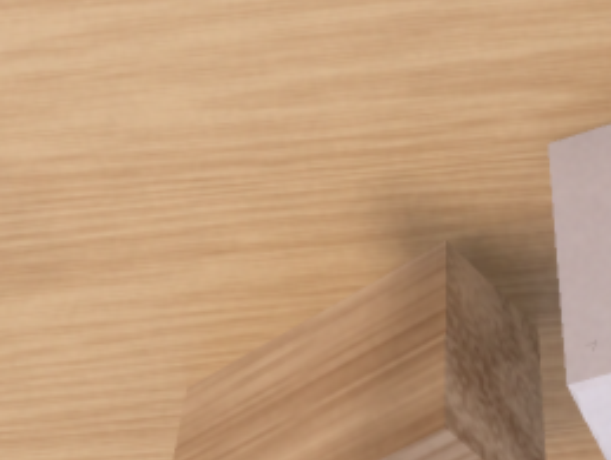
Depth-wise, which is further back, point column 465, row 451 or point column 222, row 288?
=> Point column 222, row 288
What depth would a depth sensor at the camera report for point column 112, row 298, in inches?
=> Roughly 8.7 inches
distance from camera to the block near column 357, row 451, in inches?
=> Roughly 7.5 inches
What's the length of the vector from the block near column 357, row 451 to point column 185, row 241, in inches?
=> Roughly 1.7 inches
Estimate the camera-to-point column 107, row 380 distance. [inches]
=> Roughly 9.1 inches
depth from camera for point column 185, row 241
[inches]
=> Roughly 8.3 inches
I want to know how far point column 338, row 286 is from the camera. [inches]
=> Roughly 8.4 inches
